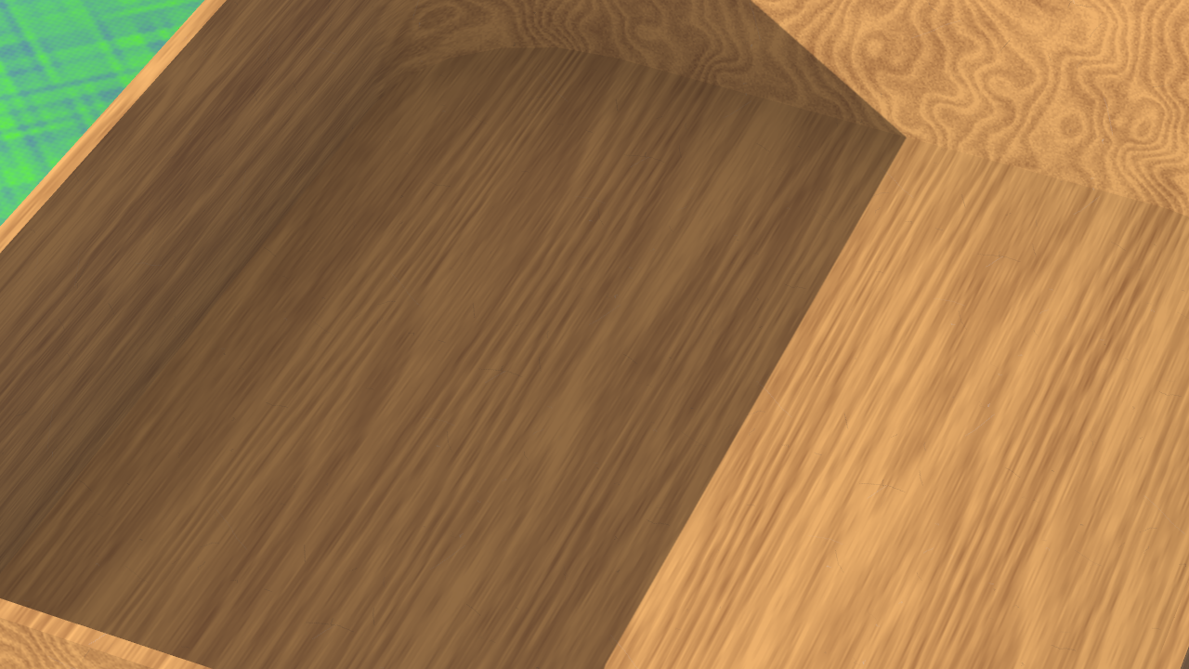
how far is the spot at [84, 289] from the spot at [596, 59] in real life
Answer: 0.15 m.
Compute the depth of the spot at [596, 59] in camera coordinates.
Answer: 0.66 m.
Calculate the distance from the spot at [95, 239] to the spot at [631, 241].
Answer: 0.11 m.
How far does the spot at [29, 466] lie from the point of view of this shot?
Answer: 0.54 m.
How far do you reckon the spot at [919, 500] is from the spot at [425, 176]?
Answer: 0.12 m.
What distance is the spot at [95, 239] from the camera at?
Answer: 0.54 m.
